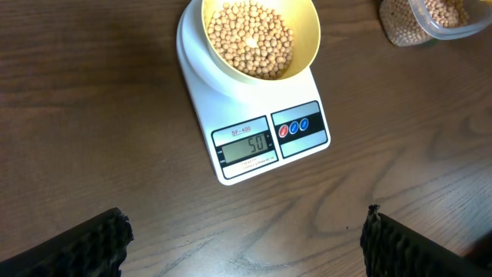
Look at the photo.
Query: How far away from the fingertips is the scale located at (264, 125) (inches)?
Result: Estimated at 7.8 inches.
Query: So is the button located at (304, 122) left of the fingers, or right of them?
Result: Easy: right.
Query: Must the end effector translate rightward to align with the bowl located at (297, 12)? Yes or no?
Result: Yes.
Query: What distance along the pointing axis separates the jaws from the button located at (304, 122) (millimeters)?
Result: About 211 millimeters, forward only.
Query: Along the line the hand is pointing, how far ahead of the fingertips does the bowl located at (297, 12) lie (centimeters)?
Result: Approx. 23.0 centimeters.
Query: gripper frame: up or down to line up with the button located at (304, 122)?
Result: It's down in the gripper's frame.
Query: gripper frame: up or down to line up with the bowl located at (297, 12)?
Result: To aim directly at the bowl located at (297, 12), the end effector must shift, in its own frame, up.
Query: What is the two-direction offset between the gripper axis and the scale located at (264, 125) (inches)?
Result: The gripper should go 0.7 inches right and 1.6 inches down.
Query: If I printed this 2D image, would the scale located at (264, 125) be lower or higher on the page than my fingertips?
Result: The scale located at (264, 125) is higher in the 2D image.
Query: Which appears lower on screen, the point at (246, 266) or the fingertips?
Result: In the image, the point at (246, 266) appears lower than the fingertips.
